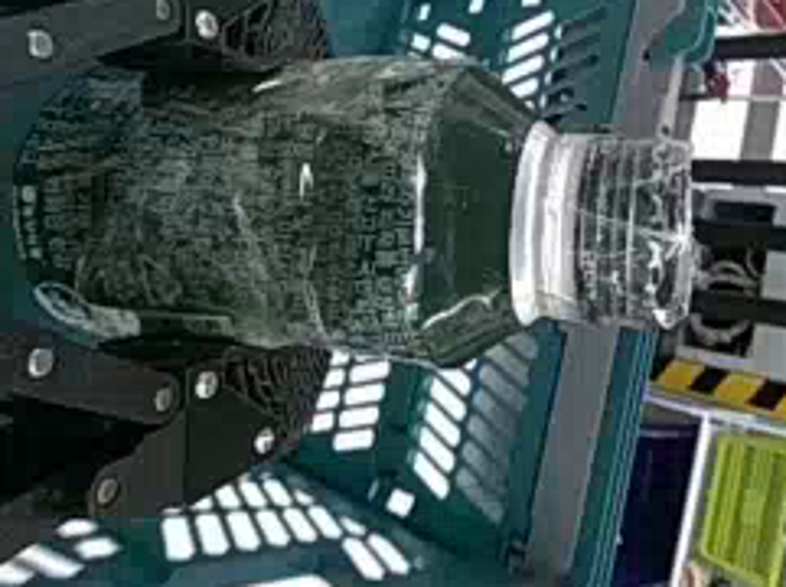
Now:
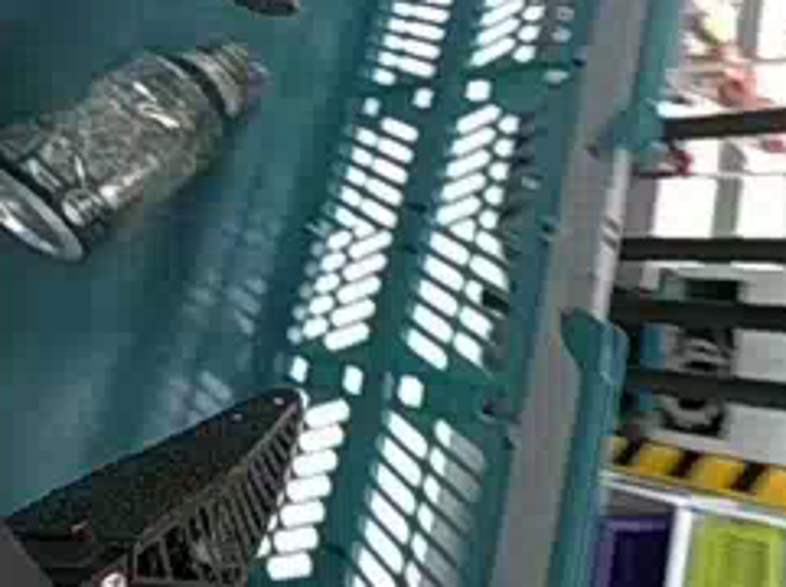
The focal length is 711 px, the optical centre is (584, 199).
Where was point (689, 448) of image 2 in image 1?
[715, 366]
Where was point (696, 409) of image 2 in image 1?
[720, 328]
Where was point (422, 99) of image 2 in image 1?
[475, 5]
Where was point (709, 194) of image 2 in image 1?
[744, 117]
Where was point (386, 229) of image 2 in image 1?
hidden
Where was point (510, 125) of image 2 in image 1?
[563, 32]
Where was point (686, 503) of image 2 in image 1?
[709, 416]
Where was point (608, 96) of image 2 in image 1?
[664, 4]
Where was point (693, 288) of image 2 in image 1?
[721, 210]
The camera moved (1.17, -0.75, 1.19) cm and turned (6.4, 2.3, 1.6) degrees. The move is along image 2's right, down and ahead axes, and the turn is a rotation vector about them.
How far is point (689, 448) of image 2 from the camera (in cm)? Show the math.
In image 1: (715, 366)
Lens distortion: small
Corrected for the turn = (715, 366) rotated by (-6.4, -2.3, -1.6) degrees = (695, 447)
Disparity in x = 695 - 689 = 6 px, too small to triangulate
Depth by eye: about 204.9 cm
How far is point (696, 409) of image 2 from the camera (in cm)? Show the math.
In image 1: (720, 328)
Lens distortion: small
Corrected for the turn = (720, 328) rotated by (-6.4, -2.3, -1.6) degrees = (699, 407)
Disparity in x = 699 - 696 = 3 px, too small to triangulate
Depth by eye: about 208.2 cm
